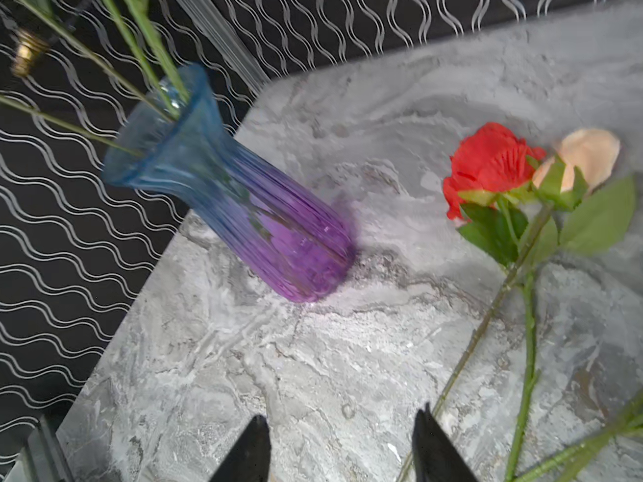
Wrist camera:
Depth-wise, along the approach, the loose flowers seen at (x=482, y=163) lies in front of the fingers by 21.5 cm.
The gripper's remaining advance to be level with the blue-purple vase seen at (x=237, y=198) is 19.0 cm.
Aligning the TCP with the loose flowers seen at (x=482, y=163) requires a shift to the right.
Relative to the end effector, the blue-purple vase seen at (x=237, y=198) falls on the left.
